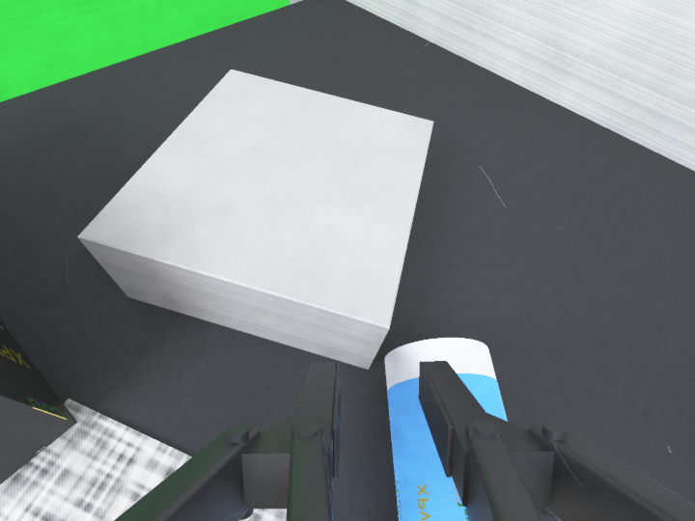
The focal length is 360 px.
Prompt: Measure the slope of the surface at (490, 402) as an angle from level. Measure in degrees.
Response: Approximately 28 degrees

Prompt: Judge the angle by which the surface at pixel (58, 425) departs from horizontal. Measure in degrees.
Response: Approximately 90 degrees

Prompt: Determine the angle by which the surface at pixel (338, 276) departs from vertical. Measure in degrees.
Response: Approximately 90 degrees

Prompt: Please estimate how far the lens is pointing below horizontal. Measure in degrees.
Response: Approximately 56 degrees

